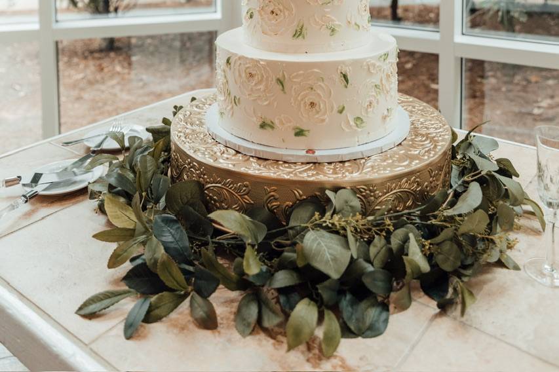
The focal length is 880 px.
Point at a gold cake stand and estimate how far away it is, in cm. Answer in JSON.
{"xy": [308, 181], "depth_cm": 115.1}
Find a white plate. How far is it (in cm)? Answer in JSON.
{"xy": [67, 186], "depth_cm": 137.0}
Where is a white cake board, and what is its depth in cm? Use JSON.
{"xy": [304, 154], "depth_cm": 121.4}
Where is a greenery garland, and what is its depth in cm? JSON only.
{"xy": [302, 249], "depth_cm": 105.8}
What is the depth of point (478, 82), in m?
2.003
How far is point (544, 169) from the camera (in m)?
1.109
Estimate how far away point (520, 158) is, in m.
1.500
